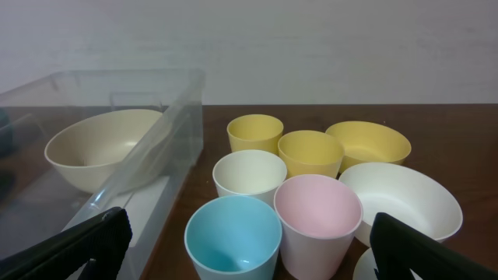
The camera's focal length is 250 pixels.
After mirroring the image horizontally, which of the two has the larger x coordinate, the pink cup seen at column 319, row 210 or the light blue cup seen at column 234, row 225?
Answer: The light blue cup
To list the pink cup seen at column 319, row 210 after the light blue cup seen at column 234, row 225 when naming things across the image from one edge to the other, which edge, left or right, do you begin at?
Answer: Left
